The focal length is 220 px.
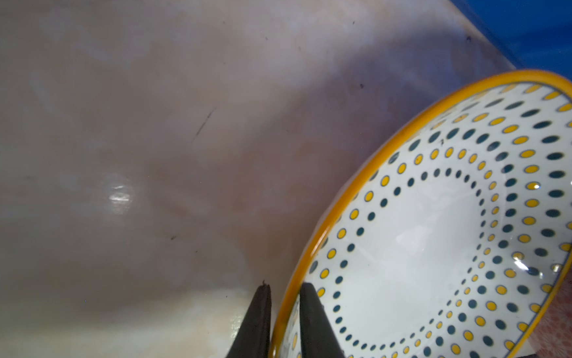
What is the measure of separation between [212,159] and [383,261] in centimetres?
10.7

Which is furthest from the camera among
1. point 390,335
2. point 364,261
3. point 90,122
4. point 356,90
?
point 390,335

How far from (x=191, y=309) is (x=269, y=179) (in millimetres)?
69

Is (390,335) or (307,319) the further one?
(390,335)

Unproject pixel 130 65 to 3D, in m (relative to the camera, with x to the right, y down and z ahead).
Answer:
(-0.051, -0.035, 0.070)

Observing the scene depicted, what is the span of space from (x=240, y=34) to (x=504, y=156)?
15.4cm

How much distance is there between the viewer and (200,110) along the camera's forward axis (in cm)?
8.1

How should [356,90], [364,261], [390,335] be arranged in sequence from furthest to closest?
[390,335] → [364,261] → [356,90]

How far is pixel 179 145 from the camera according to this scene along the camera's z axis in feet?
0.270

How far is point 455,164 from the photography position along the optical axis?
12.1 centimetres

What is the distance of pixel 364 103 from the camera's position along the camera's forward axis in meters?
0.103

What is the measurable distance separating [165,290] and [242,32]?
0.342 feet

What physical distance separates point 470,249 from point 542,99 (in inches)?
3.88

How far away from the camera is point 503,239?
0.512ft

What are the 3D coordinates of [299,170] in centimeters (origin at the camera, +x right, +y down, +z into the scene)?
(0.6, -0.4, 10.2)

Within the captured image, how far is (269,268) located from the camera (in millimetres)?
113

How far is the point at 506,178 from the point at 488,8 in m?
0.093

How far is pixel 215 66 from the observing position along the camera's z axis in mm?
79

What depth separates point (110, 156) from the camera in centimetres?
7.6

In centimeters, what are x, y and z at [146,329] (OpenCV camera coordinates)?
(-6.3, 6.3, 9.9)

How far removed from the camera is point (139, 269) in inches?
3.57

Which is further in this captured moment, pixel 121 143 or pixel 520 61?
pixel 520 61

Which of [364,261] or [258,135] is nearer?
[258,135]
